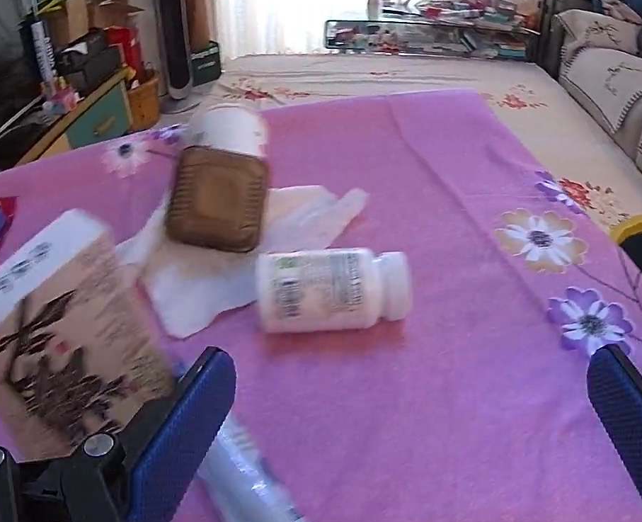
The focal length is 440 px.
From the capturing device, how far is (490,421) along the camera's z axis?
20.6 cm

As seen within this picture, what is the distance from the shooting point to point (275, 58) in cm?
226.2

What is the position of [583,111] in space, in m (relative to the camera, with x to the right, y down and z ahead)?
(1.193, -0.692, 1.661)

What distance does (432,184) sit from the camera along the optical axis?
35.7 cm

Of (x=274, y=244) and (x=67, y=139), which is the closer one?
(x=274, y=244)

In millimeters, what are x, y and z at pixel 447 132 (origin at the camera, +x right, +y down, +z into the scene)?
(125, -129, 411)

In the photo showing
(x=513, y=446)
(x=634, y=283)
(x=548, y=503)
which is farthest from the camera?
(x=634, y=283)

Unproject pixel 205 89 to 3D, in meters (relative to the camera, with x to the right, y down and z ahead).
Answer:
(-0.685, -0.942, 2.278)

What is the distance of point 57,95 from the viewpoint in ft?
4.786

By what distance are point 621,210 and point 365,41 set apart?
5.800ft

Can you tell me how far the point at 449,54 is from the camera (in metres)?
2.195

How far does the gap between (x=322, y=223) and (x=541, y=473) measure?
8.64 inches

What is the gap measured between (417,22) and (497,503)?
2573mm

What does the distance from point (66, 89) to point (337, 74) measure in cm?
128.2

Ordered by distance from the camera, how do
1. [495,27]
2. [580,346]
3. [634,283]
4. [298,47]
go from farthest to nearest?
[298,47] > [495,27] > [634,283] > [580,346]

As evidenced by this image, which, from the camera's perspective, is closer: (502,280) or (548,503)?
(548,503)

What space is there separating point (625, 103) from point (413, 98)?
1426 millimetres

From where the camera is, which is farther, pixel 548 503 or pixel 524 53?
pixel 524 53

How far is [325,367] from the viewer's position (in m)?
0.240

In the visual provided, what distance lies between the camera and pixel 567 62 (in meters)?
1.745

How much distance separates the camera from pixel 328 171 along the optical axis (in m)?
0.373

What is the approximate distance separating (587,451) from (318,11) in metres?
2.810

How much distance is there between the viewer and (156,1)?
6.091 ft
